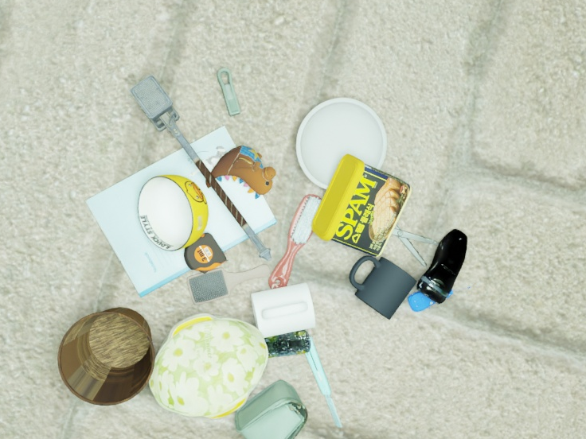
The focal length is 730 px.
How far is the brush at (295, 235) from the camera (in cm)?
119.3
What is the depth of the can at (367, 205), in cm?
115.3
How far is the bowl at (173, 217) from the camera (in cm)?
112.8
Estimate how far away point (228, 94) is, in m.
1.156
